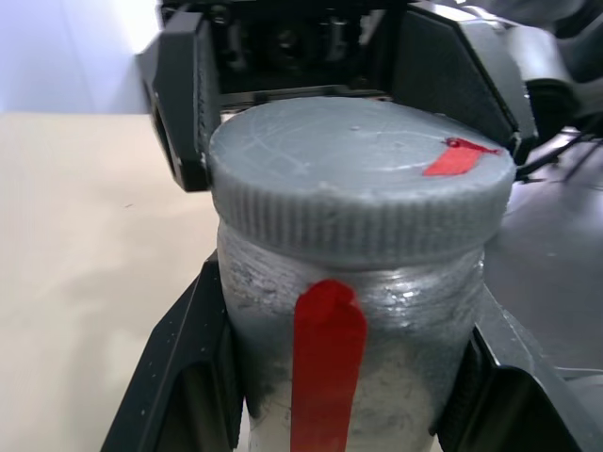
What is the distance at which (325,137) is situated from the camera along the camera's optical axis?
0.062m

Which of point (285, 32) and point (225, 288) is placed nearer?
point (225, 288)

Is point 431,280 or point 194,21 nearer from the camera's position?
point 431,280

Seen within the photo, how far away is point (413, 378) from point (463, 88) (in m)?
0.055

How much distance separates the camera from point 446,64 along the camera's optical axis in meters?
0.078

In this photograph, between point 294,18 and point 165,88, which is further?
point 294,18

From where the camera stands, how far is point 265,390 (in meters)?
0.064

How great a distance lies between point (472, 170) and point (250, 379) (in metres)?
0.051

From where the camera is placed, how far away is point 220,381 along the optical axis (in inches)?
2.39

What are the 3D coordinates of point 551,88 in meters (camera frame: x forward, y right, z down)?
(0.231, 0.157, -0.088)

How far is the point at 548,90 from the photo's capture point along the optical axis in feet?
0.761

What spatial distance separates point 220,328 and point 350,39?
0.088 m

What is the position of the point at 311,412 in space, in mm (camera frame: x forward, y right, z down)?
(60, 2, 30)

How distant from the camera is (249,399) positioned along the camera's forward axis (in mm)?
70

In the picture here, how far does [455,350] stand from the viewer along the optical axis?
0.060 metres

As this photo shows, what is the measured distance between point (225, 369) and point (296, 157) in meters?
0.038

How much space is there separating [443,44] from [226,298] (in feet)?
0.224

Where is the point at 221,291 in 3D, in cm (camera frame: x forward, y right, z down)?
(6.8, -1.5, 1.2)

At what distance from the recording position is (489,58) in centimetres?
7.0

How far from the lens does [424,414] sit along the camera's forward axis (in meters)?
0.063

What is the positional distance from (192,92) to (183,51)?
0.55 inches
